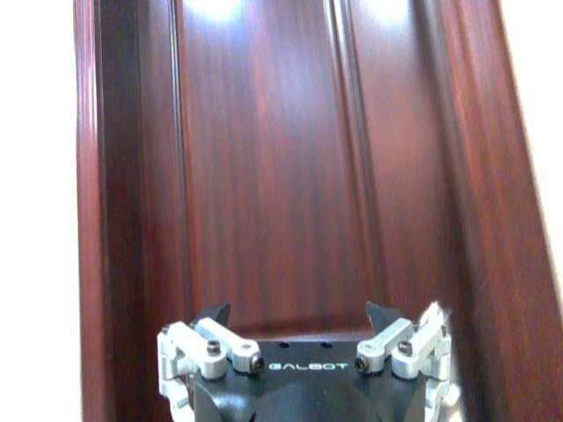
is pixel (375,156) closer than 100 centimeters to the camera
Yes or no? yes
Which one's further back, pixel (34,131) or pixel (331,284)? pixel (34,131)
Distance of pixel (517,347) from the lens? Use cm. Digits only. 31.3
